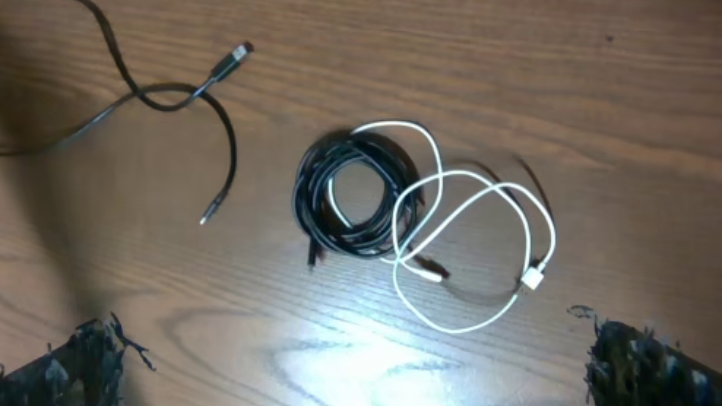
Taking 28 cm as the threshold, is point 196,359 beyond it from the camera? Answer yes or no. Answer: Yes
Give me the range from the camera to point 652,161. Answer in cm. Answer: Approx. 36.0 cm
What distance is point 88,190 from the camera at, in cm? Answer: Approx. 48.1 cm
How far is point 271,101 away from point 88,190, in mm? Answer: Approx. 224 mm
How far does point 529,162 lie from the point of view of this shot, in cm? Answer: Approx. 38.0 cm
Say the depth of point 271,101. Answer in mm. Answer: Approx. 427 mm
